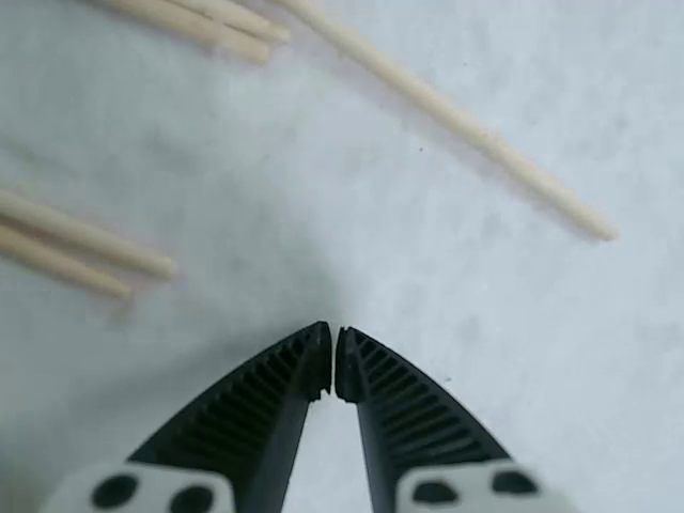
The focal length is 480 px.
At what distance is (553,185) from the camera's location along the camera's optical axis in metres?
0.161

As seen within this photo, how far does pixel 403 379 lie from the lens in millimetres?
104

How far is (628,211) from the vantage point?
0.171m

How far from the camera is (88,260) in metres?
0.128

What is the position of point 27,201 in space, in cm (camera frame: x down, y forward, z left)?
(-1.4, 12.1, 8.2)

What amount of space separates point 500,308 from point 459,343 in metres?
0.019

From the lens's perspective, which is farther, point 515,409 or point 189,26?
point 515,409

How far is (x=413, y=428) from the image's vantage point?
9.1 centimetres

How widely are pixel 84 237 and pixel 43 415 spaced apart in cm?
4.9

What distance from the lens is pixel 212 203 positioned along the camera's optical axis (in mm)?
134

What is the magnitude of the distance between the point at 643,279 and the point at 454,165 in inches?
3.45

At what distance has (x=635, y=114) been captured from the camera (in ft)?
0.548

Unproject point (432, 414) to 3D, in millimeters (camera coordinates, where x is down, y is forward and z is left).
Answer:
(31, 94, -16)

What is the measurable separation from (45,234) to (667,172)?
200mm

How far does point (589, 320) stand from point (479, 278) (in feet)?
0.158

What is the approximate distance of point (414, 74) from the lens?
0.144 metres

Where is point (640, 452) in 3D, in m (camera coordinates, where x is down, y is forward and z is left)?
(0.079, 0.194, -0.115)

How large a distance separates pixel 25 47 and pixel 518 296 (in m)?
0.158

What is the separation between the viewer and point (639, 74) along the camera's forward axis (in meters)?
0.166

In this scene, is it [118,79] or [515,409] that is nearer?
[118,79]

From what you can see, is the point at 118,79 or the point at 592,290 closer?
the point at 118,79
